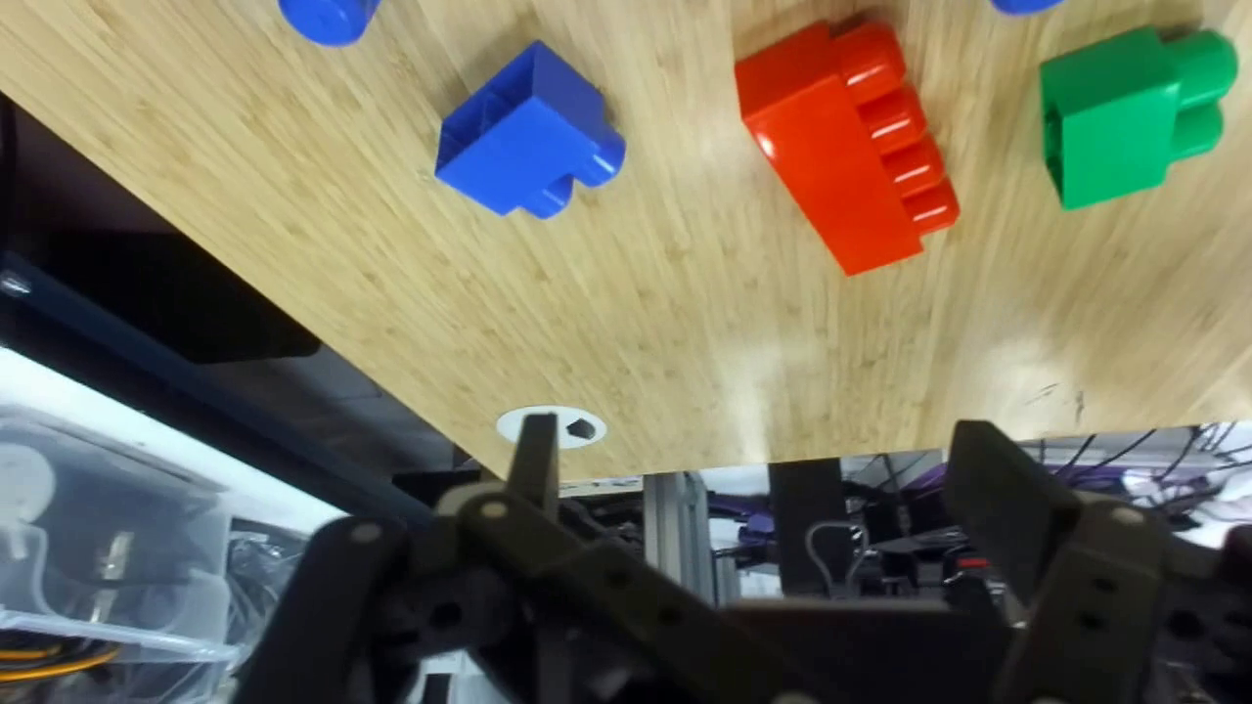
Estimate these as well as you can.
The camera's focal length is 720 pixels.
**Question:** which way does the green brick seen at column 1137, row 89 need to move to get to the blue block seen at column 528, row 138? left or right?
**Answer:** left

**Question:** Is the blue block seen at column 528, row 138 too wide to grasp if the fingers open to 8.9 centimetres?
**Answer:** nope

